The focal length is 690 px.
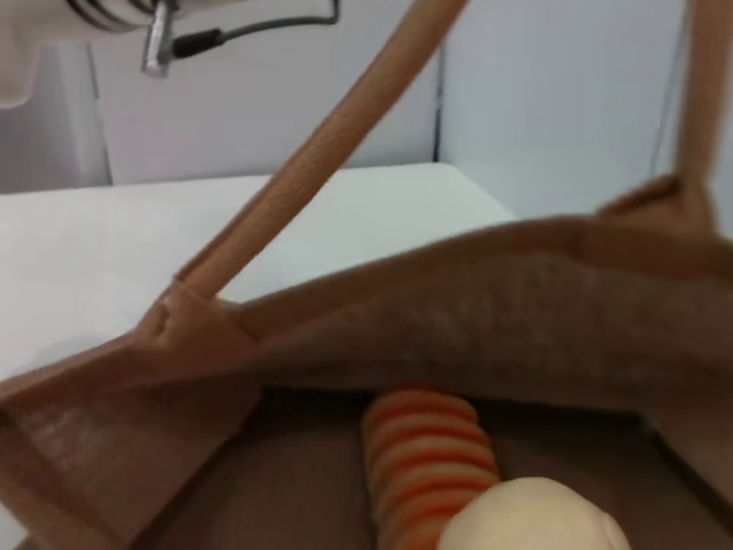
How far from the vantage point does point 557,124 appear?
652 millimetres

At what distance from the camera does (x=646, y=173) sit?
542 mm

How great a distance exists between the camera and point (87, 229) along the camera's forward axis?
2.304ft

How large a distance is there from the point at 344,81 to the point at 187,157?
0.682 ft

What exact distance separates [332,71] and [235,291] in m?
0.355

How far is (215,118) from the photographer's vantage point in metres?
0.817

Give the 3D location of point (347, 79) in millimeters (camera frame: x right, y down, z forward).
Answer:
(-32, -236, 833)

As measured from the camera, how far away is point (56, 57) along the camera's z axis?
29.70 inches

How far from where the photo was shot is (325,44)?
80.7cm

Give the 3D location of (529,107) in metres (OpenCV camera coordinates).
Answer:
(0.155, -0.169, 0.695)

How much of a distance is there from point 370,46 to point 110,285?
42.2 cm

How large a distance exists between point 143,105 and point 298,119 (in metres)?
0.176

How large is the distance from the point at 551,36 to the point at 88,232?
48.3cm

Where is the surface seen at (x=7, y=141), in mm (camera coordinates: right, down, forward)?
(-426, -157, 814)

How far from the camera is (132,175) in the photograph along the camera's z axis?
824 millimetres

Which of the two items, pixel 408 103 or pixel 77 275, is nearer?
pixel 77 275

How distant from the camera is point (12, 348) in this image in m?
0.503

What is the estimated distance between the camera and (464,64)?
82.2 cm

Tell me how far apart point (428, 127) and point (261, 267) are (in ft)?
1.226

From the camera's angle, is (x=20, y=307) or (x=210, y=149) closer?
(x=20, y=307)
